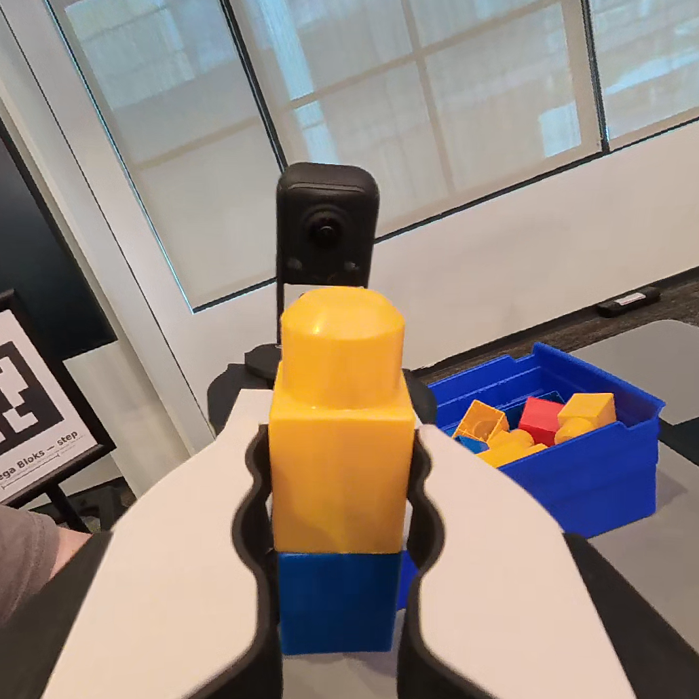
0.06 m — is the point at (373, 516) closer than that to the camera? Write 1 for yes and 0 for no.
0
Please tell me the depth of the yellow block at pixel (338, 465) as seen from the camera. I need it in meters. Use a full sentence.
The yellow block at pixel (338, 465) appears at a camera distance of 0.12 m.
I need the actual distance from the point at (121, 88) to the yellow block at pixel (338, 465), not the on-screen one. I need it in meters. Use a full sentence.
The point at (121, 88) and the yellow block at pixel (338, 465) sit about 3.10 m from each other.
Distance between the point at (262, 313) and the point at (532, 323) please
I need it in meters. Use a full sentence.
Measured in 3D, the distance from the point at (262, 313) to the point at (532, 323) is 1.47 m.
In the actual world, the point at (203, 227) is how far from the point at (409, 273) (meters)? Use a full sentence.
Measured in 3D, the distance from the point at (203, 227) to the point at (409, 273) is 1.07 m.
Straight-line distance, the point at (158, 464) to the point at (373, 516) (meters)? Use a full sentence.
The straight-line distance between the point at (158, 464) and the point at (373, 516) is 2.97 m.
